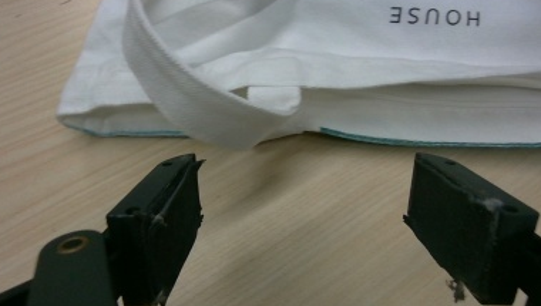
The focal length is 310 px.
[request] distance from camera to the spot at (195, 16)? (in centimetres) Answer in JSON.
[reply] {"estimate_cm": 18.2}
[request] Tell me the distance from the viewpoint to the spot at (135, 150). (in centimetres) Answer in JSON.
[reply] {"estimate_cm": 17.1}
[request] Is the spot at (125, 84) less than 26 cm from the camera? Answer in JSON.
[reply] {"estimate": true}
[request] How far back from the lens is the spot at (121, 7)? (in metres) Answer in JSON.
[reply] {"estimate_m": 0.210}
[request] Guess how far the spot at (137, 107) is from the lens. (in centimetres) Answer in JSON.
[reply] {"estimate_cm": 16.6}
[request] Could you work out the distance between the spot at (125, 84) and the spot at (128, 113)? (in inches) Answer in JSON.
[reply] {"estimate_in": 0.6}
